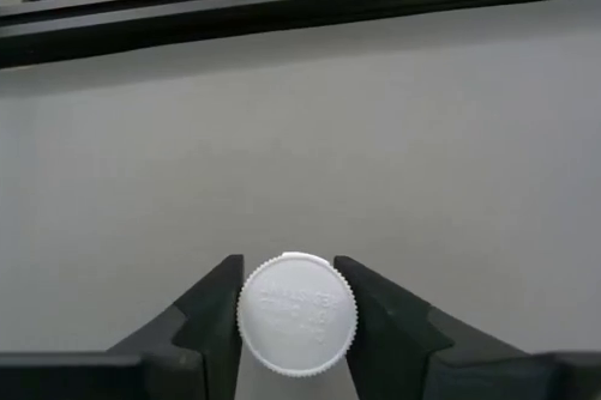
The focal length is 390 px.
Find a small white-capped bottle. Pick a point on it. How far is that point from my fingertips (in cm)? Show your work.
Where the fingertips would meet: pixel (290, 272), depth ~ 11.0 cm
Small white-capped bottle: pixel (298, 315), depth ~ 8.0 cm
Ahead = object depth - fingertip depth = 8.0 - 11.0 = -3.0 cm
Right of the fingertips ~ -0.1 cm
Down from the fingertips ~ 0.4 cm
Total distance = sqrt(ahead**2 + right**2 + down**2) = sqrt((-3.0)**2 + (-0.1)**2 + 0.4**2) = 3.0 cm
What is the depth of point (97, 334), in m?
0.151
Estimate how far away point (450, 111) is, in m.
0.170
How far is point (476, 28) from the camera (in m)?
0.183
